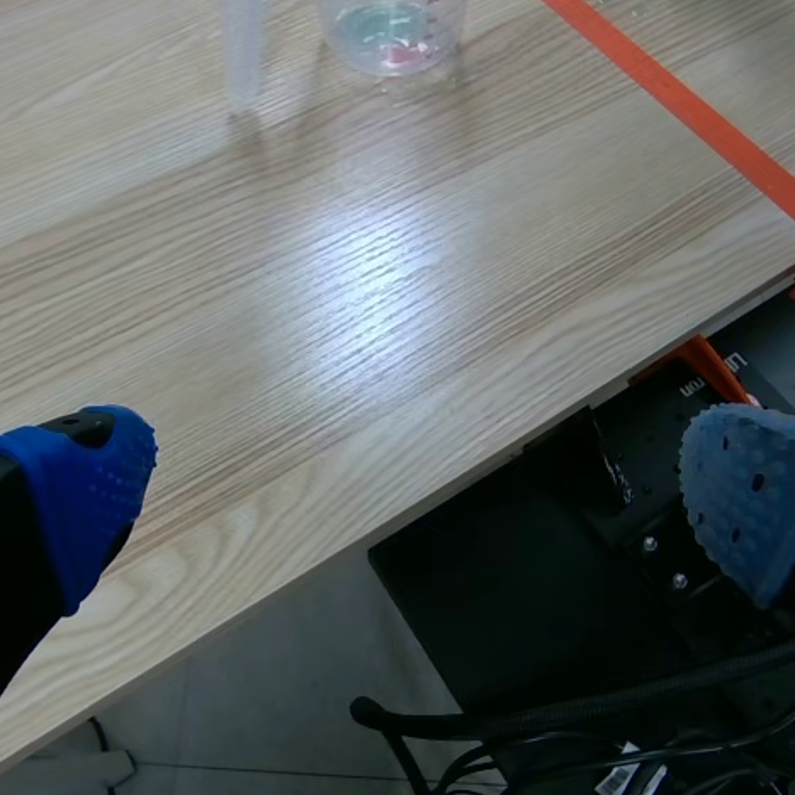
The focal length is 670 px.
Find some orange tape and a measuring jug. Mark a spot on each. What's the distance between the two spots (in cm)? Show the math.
Orange tape: at (761, 170), depth ≈ 32.1 cm
Measuring jug: at (388, 31), depth ≈ 32.5 cm
Difference in the image plane ≈ 19.4 cm
Depth difference = 32.5 - 32.1 = 0.4 cm
Total distance = √(difference in the image plane² + depth difference²) = √(19.4² + 0.4²) = 19.4 cm
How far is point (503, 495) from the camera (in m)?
0.49
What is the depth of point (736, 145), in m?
0.33
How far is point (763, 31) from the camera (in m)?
0.36
